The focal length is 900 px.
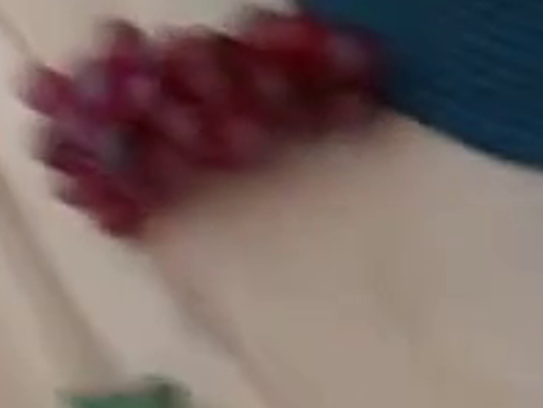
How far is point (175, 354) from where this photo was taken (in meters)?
0.332

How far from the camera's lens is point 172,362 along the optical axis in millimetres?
332

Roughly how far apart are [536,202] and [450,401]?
6.2cm

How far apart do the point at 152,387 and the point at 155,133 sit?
0.089 m

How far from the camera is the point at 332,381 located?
11.65 inches

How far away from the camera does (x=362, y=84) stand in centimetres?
29.9

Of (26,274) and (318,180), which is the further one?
(26,274)

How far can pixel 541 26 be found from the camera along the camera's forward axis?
0.290 m

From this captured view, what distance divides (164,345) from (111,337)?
27 mm

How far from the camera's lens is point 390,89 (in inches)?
12.27

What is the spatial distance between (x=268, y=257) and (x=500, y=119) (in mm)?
86

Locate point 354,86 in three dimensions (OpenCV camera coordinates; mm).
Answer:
(24, -36, 299)

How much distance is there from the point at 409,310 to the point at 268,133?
74mm

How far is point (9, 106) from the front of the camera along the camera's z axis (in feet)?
1.390

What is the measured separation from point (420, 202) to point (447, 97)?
3.3cm

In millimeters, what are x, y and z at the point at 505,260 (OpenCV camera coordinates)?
(65, 17, 278)

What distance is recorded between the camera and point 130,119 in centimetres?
31.4

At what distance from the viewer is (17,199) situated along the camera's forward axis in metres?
0.404

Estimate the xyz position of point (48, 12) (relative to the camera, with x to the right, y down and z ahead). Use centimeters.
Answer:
(-10.7, -9.2, 42.6)
